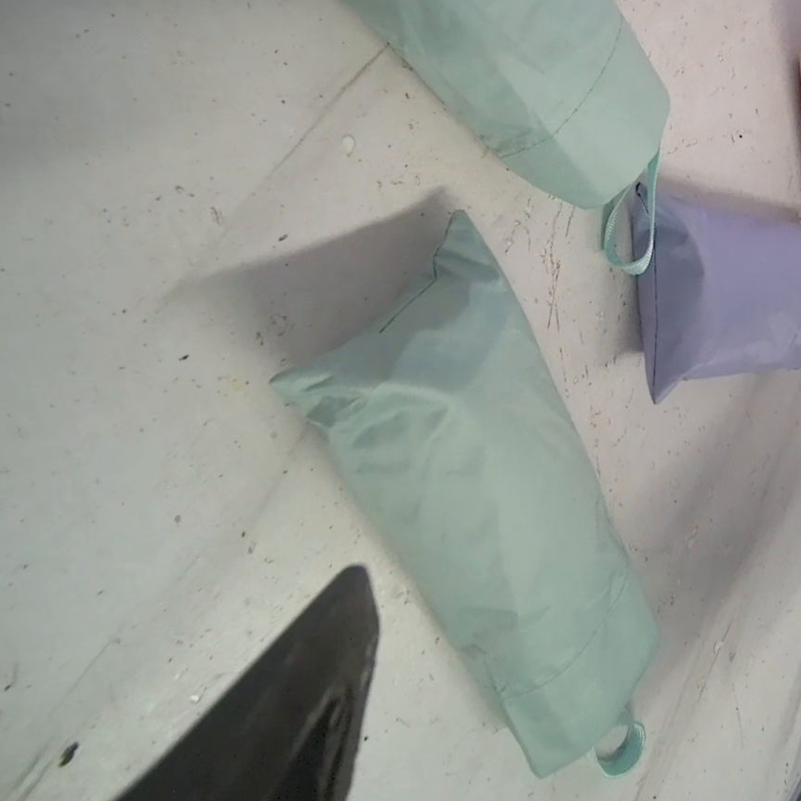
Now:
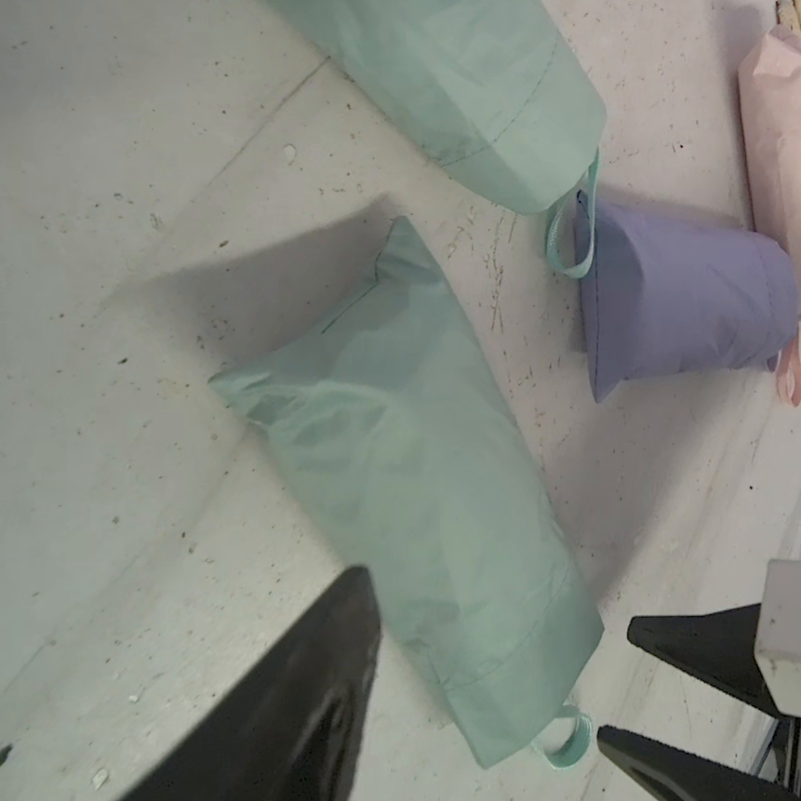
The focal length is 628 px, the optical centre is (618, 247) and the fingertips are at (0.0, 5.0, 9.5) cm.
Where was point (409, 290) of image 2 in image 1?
[470, 288]
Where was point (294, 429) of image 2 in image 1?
[354, 431]
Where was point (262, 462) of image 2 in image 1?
[320, 462]
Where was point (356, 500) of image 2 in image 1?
[416, 504]
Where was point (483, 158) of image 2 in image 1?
[543, 149]
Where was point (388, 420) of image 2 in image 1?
[448, 423]
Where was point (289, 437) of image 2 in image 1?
[349, 439]
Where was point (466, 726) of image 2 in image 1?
[521, 733]
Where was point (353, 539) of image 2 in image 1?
[411, 542]
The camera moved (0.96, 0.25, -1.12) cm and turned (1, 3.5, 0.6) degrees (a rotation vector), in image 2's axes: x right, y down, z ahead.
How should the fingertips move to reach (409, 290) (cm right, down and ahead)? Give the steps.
Match in image 1: (470, 288)
Lens distortion: small
With the camera's turn undone = (470, 288) rotated by (-1, -3.5, -0.6) degrees = (429, 302)
Parallax in x = 429 − 409 = 20 px
Pixels from centre = 429 − 618 = -189 px
Depth = (focal length × move right − pixels from centre × move ahead) / parallax = (628 × 0.96 − (-189) × (-1.12)) / 20 = (602.88 − 211.68) / 20 = 391.2 / 20 = 19.6 cm
Right of the camera = (x − centre x) × depth / focal length = (409 − 618) × 19.6 / 628 = -6.5 cm
Down from the camera = (y − centre y) × depth / focal length = (290 − 247) × 19.6 / 628 = 1.3 cm
Offset = (right, down, depth) − fingertips = (-6.5, 1.3, 19.6) − (0.0, 5.0, 9.5) = (-6.5, -3.7, 10.1) cm
Between the fingers? no
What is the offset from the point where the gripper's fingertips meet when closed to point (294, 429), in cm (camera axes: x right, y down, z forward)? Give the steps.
Match in image 1: (354, 431)
Lens distortion: small
With the camera's turn undone = (354, 431) rotated by (-1, -3.5, -0.6) degrees = (308, 451)
Parallax in y = 451 − 429 = 22 px
Pixels from centre = 451 − 247 = 204 px
Depth = (focal length × move down − pixels from centre × move ahead) / parallax = (628 × 0.25 − 204 × (-1.12)) / 22 = (157 − (-228.48)) / 22 = 385.48 / 22 = 17.5 cm
Right of the camera ≈ -9.0 cm
Down from the camera ≈ 4.8 cm
Offset = (right, down, depth) − fingertips = (-9.0, 4.8, 17.5) − (0.0, 5.0, 9.5) = (-9.0, -0.2, 8.0) cm
Between the fingers? no
